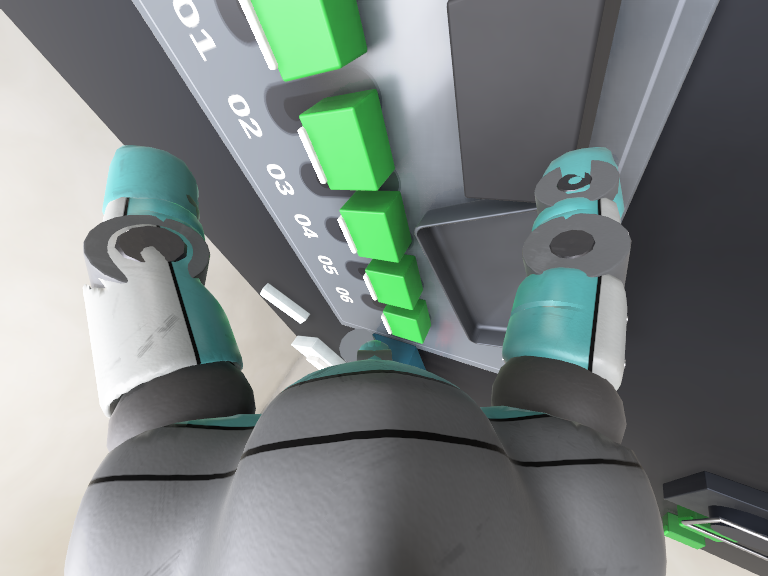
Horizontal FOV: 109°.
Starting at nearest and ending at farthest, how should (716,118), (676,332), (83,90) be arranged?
(716,118)
(676,332)
(83,90)

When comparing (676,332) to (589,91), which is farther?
(676,332)

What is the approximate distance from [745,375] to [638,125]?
273 millimetres

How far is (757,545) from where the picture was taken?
15.27 inches

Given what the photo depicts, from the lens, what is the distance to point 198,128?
1.105ft

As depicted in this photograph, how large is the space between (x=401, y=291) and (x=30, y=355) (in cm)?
180.6

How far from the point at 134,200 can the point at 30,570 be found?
2468 mm

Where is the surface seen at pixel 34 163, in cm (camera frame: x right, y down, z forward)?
(-140.5, -50.0, 110.9)

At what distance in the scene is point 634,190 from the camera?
0.172m

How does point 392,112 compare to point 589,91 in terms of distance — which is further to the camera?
point 392,112

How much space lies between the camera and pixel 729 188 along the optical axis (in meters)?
0.162

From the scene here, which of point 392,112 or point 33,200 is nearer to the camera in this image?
point 392,112

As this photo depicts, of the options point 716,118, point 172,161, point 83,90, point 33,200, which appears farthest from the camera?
point 33,200

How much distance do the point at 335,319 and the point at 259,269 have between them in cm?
19.5

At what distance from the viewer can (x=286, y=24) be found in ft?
0.517

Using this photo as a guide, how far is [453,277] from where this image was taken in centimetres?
29.9

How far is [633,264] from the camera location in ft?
0.724

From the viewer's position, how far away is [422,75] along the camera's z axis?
17.7 cm

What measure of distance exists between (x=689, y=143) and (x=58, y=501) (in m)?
2.426

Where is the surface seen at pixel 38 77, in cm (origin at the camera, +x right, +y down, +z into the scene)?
(-135.1, -82.3, 107.9)

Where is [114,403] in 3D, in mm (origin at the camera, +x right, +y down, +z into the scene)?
(-51, 22, 53)

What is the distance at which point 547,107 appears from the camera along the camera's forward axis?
0.383 feet

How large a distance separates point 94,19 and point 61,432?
1891 millimetres
